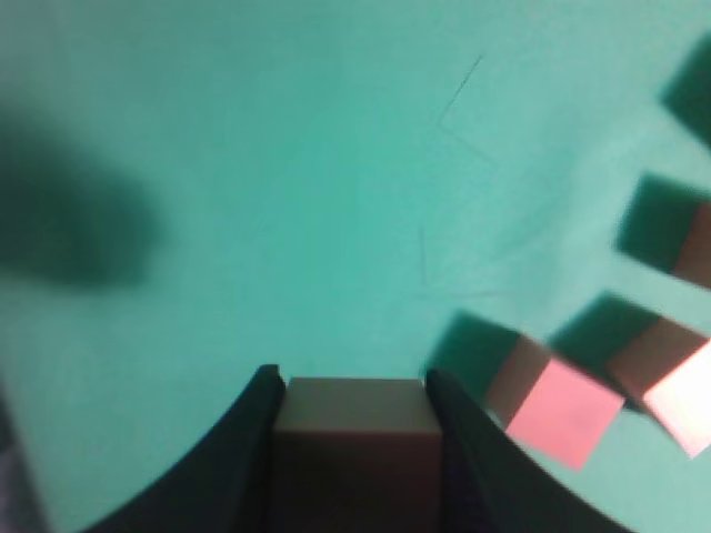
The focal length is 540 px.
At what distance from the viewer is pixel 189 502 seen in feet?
0.230

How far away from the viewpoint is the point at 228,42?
0.193 m

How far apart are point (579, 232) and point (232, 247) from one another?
129mm

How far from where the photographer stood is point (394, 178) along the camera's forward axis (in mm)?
200

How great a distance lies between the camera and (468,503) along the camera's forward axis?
0.083 meters

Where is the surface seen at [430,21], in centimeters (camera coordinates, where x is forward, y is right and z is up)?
(19.2, 2.5, 7.9)

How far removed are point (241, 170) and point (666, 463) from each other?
0.200m

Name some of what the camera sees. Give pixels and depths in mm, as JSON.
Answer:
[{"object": "single cube", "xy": [356, 414], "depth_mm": 101}]

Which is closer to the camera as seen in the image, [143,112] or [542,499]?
[542,499]

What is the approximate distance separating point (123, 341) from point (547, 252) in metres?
0.162

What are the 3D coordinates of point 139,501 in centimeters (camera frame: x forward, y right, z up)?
(7.0, -2.8, -3.3)

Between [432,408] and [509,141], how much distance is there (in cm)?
12.3

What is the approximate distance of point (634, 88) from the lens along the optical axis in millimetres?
197

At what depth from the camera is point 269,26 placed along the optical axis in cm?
19.2

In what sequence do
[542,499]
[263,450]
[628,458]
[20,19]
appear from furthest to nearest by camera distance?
[628,458], [20,19], [263,450], [542,499]

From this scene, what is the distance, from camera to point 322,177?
199 mm

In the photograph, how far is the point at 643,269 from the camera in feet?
0.676
